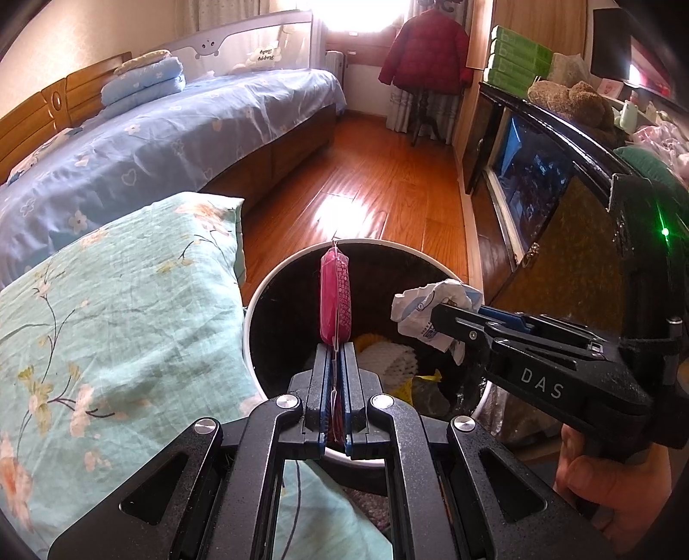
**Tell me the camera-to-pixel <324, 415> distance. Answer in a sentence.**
The range from the camera to pixel <324, 415> is 7.5 cm.

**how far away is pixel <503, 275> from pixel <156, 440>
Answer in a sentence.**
distance from pixel <156, 440> to pixel <503, 275> is roughly 70.1 cm

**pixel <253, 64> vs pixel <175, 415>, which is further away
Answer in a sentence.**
Between pixel <253, 64> and pixel <175, 415>, the more distant from the lens is pixel <253, 64>.

